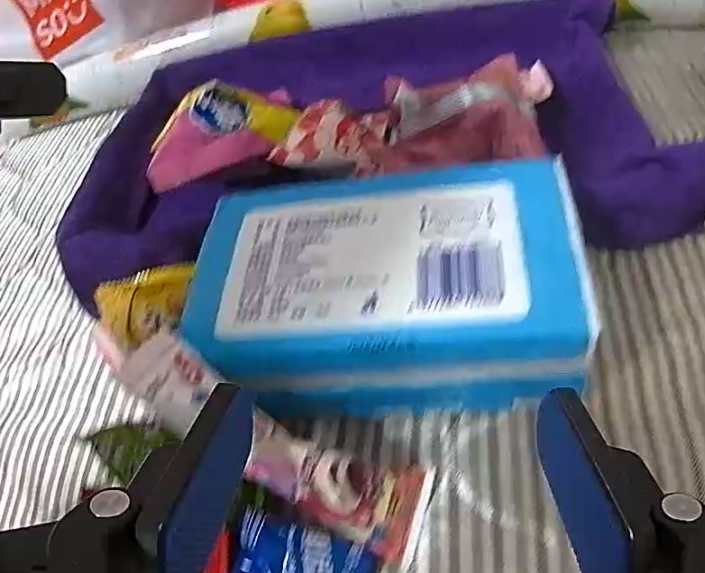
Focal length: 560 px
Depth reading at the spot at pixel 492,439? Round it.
~0.21 m.

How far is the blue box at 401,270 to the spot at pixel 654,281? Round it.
~0.13 m.

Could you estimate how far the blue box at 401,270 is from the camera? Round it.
~0.20 m.

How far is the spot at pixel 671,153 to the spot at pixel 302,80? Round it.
~0.28 m.

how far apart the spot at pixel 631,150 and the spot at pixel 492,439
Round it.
~0.15 m.

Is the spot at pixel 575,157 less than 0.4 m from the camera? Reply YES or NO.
YES.

